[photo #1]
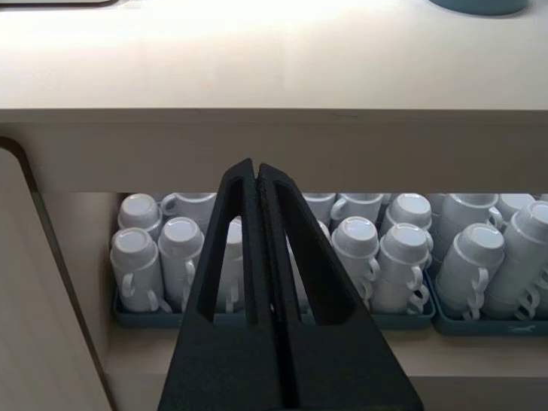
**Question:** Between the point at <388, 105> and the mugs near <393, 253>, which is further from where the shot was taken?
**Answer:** the mugs near <393, 253>

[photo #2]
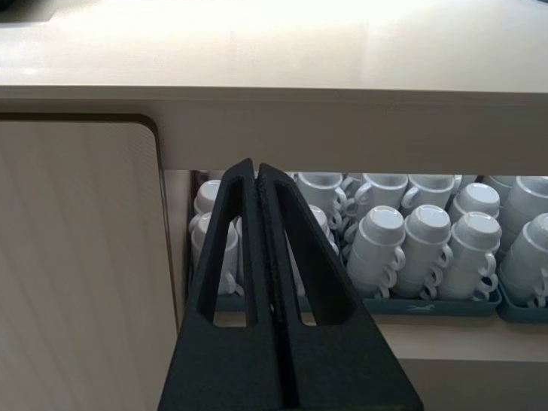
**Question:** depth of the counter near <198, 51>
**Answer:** approximately 49.5 cm

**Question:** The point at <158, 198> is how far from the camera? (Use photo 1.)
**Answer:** approximately 80.5 cm

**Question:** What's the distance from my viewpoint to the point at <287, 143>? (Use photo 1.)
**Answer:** approximately 45.1 cm

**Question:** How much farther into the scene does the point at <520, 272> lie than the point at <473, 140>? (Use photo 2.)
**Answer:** approximately 36.8 cm

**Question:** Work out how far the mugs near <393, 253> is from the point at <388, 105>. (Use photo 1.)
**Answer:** approximately 38.7 cm

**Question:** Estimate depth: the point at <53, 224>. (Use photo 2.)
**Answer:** approximately 54.5 cm

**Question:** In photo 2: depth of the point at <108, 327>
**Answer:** approximately 70.1 cm

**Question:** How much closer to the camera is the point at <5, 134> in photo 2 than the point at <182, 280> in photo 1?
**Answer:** 31.4 cm

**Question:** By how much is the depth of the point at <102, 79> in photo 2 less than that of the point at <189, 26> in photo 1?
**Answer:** 9.8 cm

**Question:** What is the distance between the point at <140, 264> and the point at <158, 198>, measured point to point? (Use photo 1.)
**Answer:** approximately 12.6 cm

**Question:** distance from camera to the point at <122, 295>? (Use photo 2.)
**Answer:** approximately 64.7 cm

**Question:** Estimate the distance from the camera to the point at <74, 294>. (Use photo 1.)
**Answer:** approximately 60.1 cm

